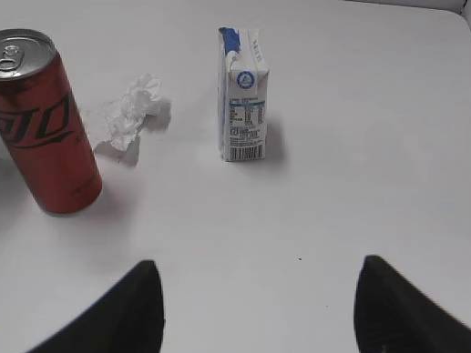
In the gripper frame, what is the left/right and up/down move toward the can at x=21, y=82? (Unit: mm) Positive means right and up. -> [-143, 26]
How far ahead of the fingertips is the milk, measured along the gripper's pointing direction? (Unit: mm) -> 263
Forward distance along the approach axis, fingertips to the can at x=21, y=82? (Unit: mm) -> 184
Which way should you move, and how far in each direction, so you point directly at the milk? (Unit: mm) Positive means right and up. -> [-10, 20]
